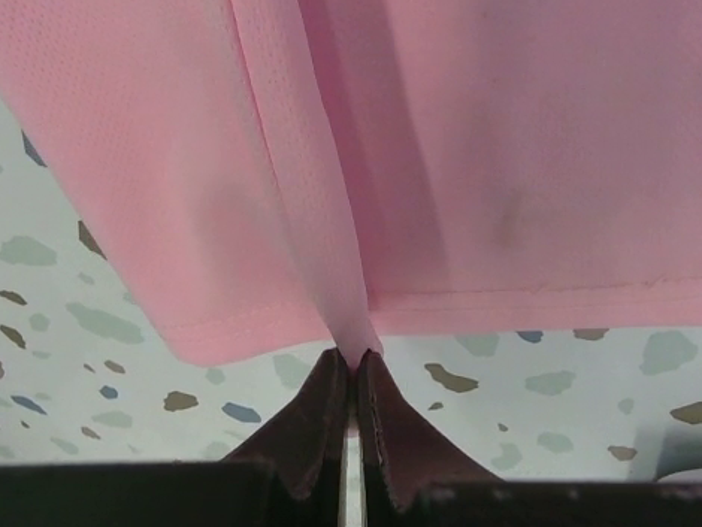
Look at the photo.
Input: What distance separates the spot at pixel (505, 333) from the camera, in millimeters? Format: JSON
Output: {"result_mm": 175}
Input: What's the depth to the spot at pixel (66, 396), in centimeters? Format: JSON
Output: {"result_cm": 24.8}
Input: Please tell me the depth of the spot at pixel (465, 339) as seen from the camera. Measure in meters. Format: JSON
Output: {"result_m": 0.179}
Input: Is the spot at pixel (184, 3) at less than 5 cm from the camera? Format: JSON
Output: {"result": false}
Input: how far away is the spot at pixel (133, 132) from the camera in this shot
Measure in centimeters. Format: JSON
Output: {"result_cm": 14.5}
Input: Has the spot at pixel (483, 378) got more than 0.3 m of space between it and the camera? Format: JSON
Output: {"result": false}
